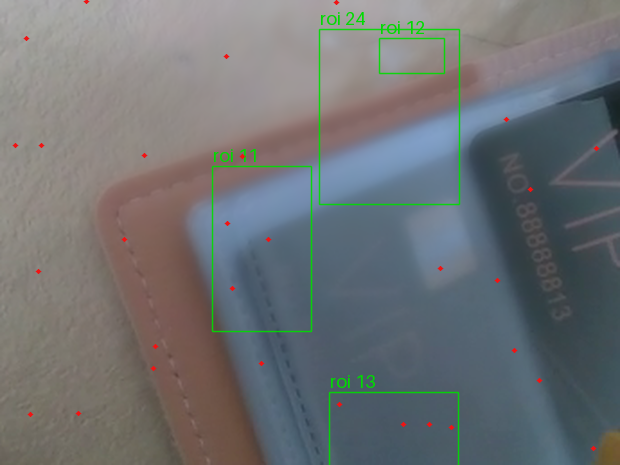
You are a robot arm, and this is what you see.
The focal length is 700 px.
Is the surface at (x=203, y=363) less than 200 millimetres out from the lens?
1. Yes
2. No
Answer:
1. Yes
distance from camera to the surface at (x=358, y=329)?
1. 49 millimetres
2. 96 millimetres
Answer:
2. 96 millimetres
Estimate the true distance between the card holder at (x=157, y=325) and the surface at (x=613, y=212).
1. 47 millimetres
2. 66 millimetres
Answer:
2. 66 millimetres
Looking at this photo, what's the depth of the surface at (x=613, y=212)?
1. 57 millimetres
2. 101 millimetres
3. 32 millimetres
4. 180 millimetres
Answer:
2. 101 millimetres
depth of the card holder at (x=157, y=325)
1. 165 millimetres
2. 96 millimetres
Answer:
2. 96 millimetres
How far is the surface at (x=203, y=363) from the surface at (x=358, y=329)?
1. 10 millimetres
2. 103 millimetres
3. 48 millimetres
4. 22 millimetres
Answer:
4. 22 millimetres
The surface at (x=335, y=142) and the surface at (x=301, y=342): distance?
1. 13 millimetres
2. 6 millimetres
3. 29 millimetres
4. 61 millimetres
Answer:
3. 29 millimetres
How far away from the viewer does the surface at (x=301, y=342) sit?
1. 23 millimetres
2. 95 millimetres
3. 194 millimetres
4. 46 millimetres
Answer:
2. 95 millimetres
